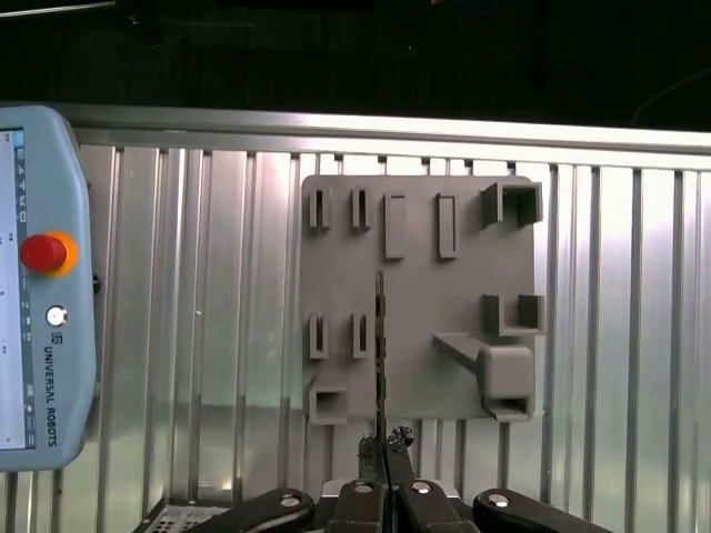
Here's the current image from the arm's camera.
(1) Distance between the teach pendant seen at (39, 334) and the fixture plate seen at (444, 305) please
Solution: About 33.6 centimeters, straight-line.
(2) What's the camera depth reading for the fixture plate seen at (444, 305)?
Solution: Roughly 39.2 centimeters from the viewpoint.
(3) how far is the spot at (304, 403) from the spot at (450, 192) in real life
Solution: Roughly 22.5 centimeters.
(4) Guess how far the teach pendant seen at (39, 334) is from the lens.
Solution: It's roughly 34.8 centimeters from the lens.
